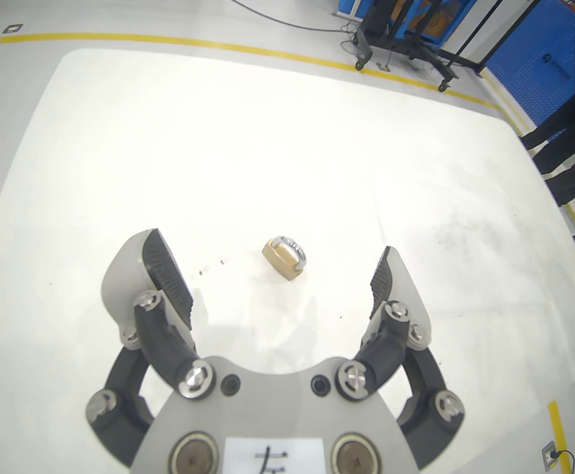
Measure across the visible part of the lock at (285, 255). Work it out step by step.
Physical size ≈ 4.4 cm
Edges: (271, 239), (300, 273)
Size in the image = √((300 − 271)² + (273 − 239)²) = 45 px
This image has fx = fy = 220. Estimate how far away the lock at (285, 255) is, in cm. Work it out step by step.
Depth = focal length × physical size ÷ size in the image = 220 × 4.4 ÷ 45 = 21.5 cm
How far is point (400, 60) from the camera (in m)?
2.12
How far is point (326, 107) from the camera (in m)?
0.37
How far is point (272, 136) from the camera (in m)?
0.31
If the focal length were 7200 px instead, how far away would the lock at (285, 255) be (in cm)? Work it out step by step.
Depth = focal length × physical size ÷ size in the image = 7200 × 4.4 ÷ 45 = 704.0 cm
